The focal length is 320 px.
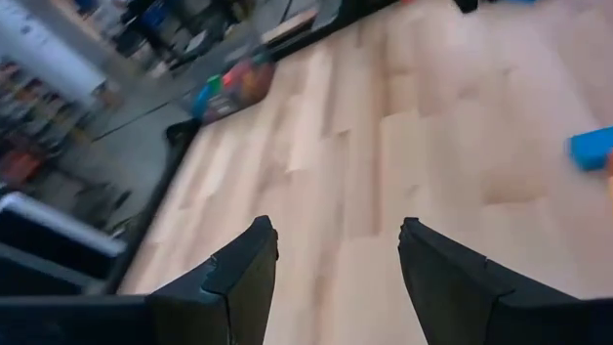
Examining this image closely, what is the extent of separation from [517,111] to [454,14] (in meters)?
0.212

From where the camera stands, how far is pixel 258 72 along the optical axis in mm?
582

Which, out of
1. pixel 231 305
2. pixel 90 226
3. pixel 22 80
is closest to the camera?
pixel 231 305

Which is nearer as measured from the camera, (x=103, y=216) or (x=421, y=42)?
(x=421, y=42)

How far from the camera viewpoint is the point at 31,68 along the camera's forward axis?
4246mm

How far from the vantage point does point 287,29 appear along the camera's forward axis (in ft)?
2.286

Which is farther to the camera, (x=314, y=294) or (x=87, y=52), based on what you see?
(x=87, y=52)

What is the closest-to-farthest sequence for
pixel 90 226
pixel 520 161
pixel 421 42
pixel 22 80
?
1. pixel 520 161
2. pixel 421 42
3. pixel 90 226
4. pixel 22 80

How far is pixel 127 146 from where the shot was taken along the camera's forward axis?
3733mm

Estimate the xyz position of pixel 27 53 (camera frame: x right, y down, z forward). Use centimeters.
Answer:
(-366.4, -156.7, 418.3)

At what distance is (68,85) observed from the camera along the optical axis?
4579 millimetres

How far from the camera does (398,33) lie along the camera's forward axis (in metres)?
0.472

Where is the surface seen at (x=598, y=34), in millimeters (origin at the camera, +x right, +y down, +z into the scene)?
(271, -127, 288)

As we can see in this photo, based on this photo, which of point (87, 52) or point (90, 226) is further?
point (87, 52)

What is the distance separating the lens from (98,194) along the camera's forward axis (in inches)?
120.45

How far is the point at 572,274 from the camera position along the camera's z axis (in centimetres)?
19.7

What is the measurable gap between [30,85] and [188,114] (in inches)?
202.74

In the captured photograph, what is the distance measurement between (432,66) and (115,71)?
5654mm

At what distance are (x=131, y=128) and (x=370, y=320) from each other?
4.511 m

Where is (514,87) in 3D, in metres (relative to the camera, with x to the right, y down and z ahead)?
(0.204, -0.083, 0.305)

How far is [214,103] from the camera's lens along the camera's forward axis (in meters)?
0.607

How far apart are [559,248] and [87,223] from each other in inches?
136.53

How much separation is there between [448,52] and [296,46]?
0.326 m
